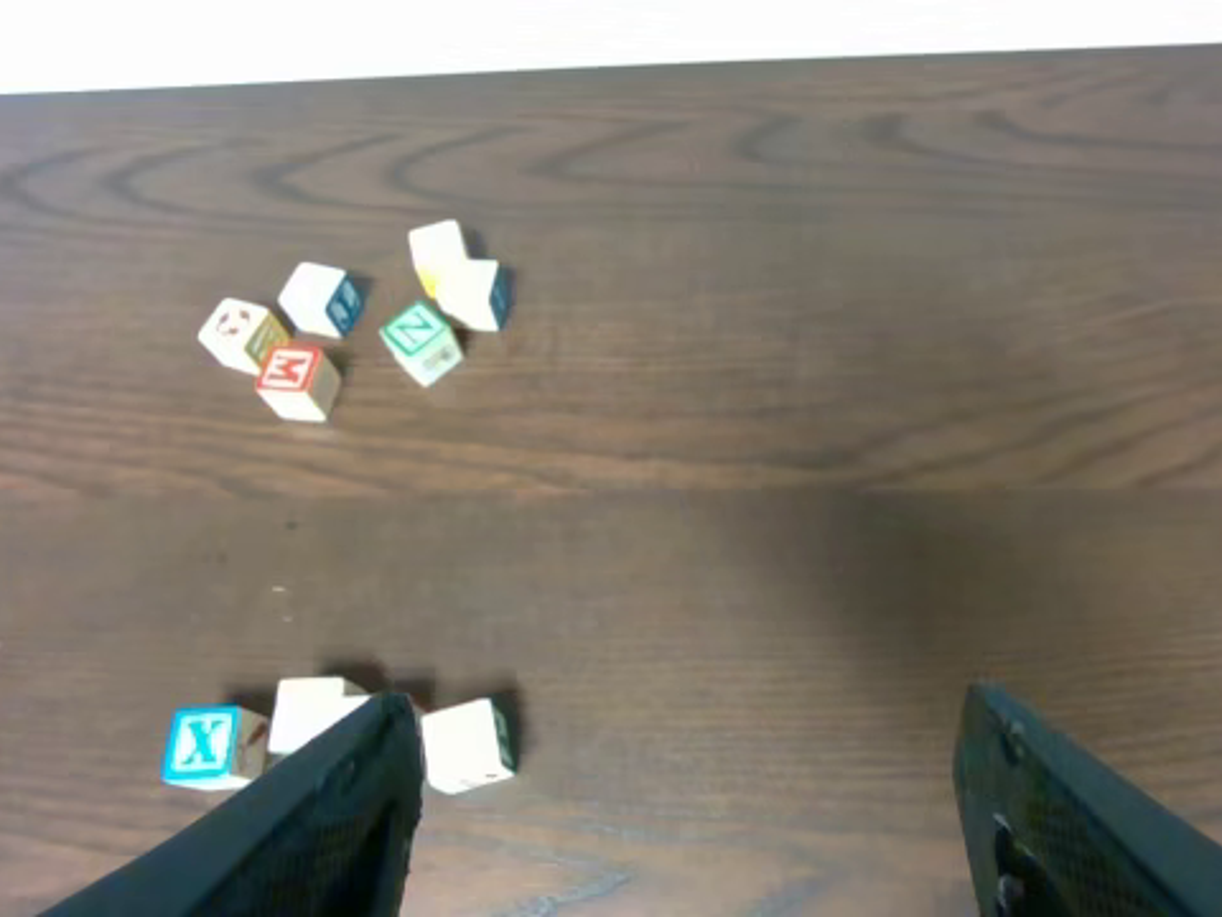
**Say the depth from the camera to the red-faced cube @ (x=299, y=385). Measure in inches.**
Looks like 17.6 in.

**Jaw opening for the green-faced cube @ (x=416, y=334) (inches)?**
1.4 in

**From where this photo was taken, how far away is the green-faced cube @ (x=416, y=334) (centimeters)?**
The depth is 45.8 cm.

